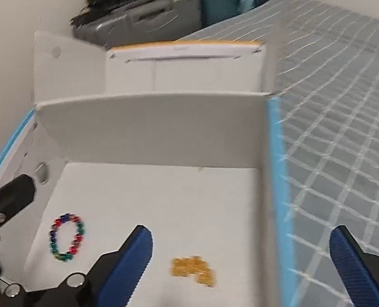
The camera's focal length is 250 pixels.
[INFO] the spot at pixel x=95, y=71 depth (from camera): 488 millimetres
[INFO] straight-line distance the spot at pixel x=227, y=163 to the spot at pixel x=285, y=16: 859 millimetres
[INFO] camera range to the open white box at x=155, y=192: 336 millimetres
